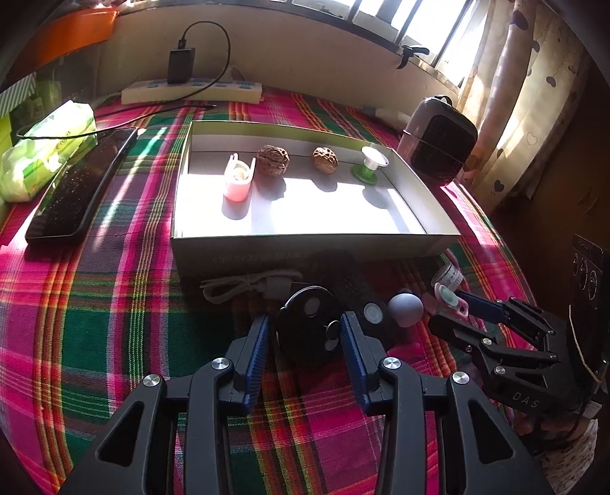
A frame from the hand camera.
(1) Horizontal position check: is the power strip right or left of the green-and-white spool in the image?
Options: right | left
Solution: left
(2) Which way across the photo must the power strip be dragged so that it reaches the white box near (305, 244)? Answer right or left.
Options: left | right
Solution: right
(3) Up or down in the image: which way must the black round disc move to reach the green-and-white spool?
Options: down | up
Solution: up
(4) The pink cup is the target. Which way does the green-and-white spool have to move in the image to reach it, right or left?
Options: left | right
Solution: left
